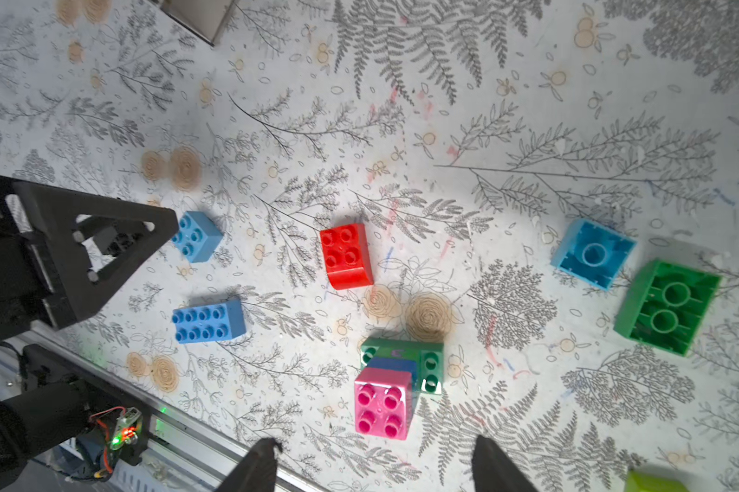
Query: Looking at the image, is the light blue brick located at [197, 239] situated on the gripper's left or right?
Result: left
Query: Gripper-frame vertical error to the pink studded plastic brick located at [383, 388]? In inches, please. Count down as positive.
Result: 1.8
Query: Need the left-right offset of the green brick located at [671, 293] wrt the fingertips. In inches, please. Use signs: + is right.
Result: 6.9
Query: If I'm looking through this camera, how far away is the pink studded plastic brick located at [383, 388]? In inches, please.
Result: 7.1
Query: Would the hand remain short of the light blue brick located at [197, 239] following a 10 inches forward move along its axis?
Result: No.
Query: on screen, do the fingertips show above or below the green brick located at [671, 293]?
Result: Below.
